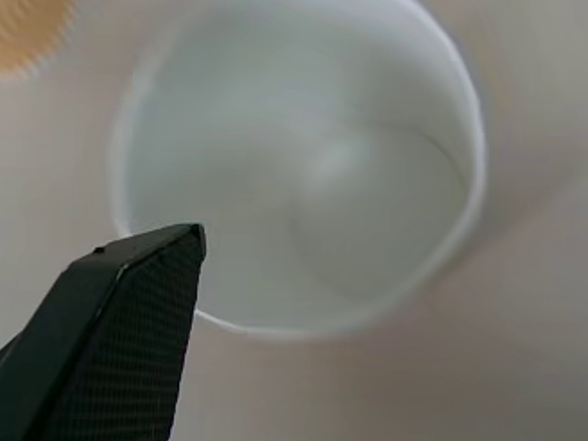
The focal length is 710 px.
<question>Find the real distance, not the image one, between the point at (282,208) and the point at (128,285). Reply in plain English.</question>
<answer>Straight-line distance, the point at (282,208) to the point at (128,285): 13.4 centimetres.</answer>
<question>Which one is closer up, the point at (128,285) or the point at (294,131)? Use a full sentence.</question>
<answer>Of the point at (128,285) and the point at (294,131), nearest the camera position is the point at (128,285).</answer>
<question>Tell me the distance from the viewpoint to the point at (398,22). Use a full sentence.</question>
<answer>The image puts the point at (398,22) at a depth of 14.5 centimetres.</answer>
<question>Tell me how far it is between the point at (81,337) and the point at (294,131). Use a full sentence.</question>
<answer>The actual distance between the point at (81,337) and the point at (294,131) is close to 13.6 centimetres.</answer>
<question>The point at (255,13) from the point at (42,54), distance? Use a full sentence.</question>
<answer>The point at (255,13) and the point at (42,54) sit about 14.3 centimetres from each other.</answer>
